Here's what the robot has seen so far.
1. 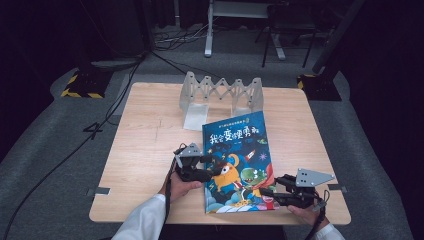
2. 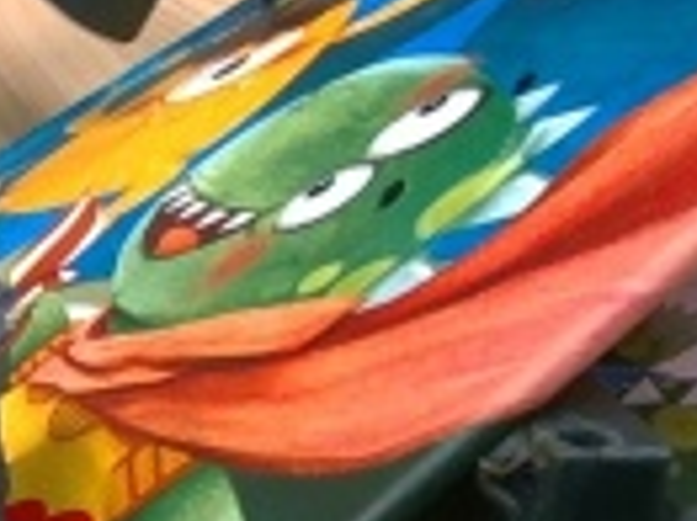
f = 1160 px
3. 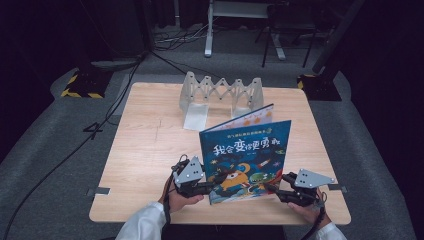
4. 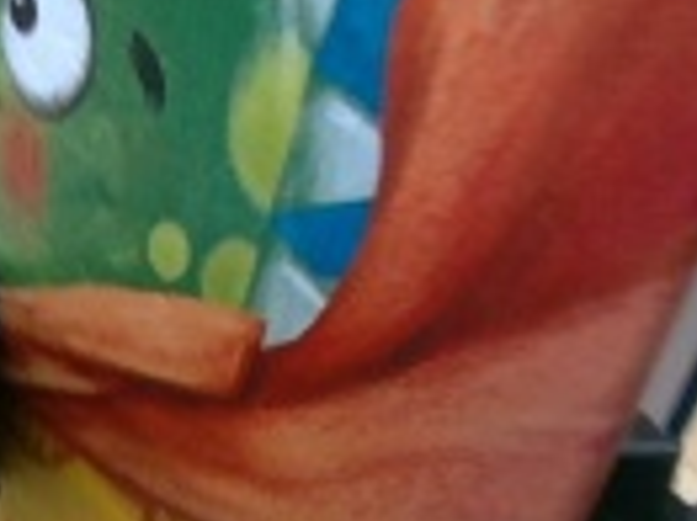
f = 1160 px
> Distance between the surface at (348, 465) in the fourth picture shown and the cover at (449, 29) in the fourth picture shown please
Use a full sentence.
Between the surface at (348, 465) in the fourth picture shown and the cover at (449, 29) in the fourth picture shown, the distance is 27 millimeters.
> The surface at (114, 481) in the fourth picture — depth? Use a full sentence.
Along the camera's viewing axis, the surface at (114, 481) in the fourth picture is 85 millimeters out.
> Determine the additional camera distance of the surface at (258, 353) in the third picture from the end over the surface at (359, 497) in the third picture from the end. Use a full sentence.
Measured from the camera, the surface at (258, 353) in the third picture from the end sits behind the surface at (359, 497) in the third picture from the end by 31 millimeters.
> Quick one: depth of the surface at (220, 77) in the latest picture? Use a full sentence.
Seen from the camera, the surface at (220, 77) in the latest picture lies at a depth of 71 millimeters.
